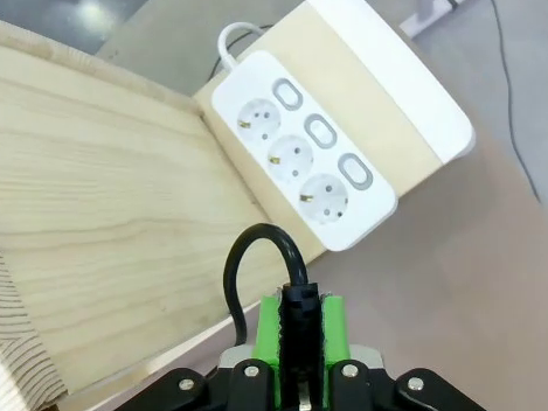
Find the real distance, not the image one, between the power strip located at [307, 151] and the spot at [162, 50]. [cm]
My estimate is 153.2 centimetres.
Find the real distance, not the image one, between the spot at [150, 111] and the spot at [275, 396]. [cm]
My estimate is 25.5 centimetres.
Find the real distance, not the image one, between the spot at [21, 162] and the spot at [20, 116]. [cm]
My estimate is 3.1 centimetres.
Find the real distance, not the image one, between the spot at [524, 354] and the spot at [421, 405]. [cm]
My estimate is 34.8 centimetres.
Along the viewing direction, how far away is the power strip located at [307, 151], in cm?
Approximately 32.8 centimetres.
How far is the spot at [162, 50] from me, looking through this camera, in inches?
About 64.9 inches.
